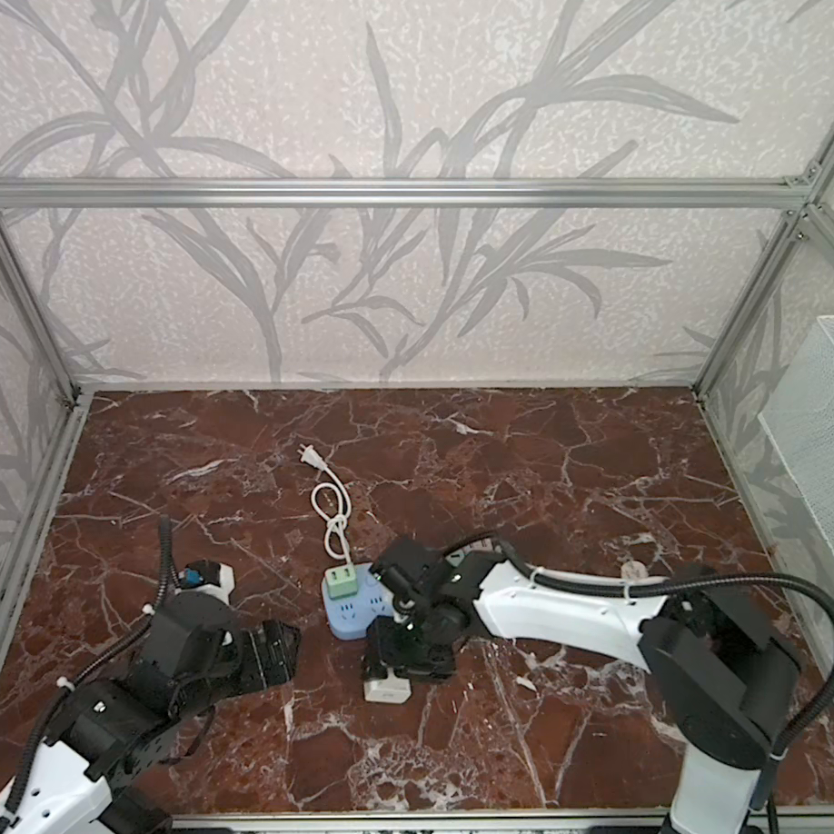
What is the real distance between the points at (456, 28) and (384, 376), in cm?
59.0
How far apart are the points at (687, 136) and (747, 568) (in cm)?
63.3
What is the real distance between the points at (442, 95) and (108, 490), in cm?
78.0
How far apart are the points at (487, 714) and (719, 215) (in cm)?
81.8
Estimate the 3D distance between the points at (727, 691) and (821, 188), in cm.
81.9
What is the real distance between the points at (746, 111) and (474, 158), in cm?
36.7
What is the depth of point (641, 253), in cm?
107.6
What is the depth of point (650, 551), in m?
1.02
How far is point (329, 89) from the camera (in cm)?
87.9
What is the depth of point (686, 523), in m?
1.06
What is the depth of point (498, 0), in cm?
80.4
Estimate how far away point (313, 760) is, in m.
0.83
